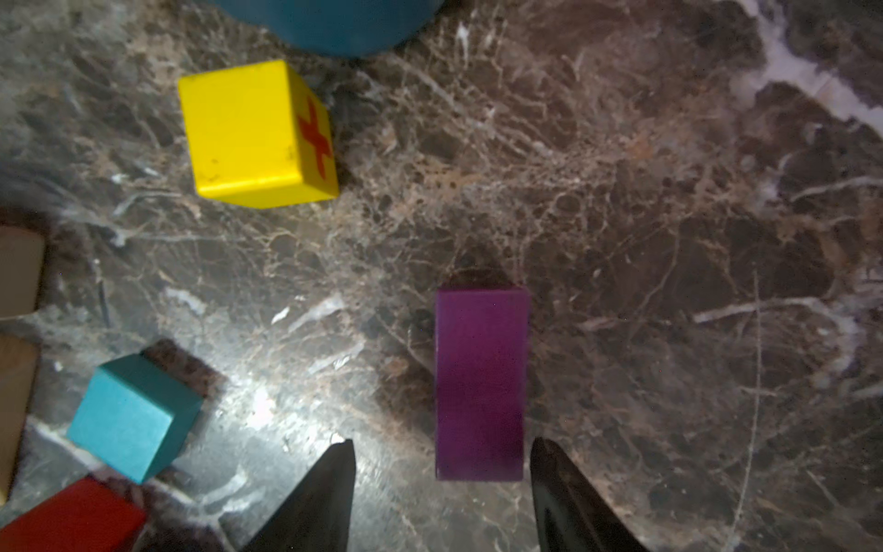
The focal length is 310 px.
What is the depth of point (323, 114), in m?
0.100
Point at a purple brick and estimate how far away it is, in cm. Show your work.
Location: (479, 317)
Edge pixels: (482, 290), (482, 480)
Apparent size = 480 - 290 = 190 px
Actual size ≈ 5.8 cm
Distance = focal length · actual size / apparent size = 310 · 5.8 / 190 = 9.5 cm
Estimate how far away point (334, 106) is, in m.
0.106
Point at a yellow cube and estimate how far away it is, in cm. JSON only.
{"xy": [255, 117], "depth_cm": 7.9}
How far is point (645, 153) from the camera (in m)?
0.104
